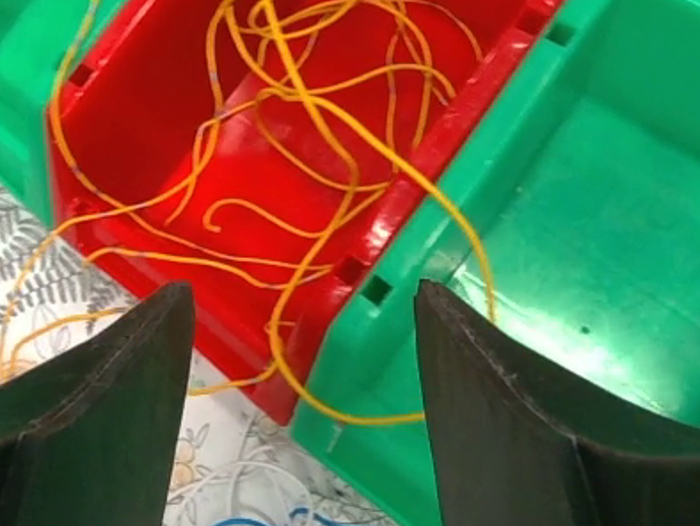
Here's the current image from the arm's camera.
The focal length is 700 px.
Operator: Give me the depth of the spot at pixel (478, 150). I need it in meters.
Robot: approximately 0.19 meters
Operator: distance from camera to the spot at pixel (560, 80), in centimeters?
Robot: approximately 20 centimeters
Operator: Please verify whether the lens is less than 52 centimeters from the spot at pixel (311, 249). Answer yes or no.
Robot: yes
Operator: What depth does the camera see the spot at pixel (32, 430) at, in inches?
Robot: approximately 3 inches
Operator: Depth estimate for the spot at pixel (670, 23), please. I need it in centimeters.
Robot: approximately 20 centimeters
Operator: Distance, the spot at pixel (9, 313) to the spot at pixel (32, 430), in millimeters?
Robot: approximately 257 millimeters
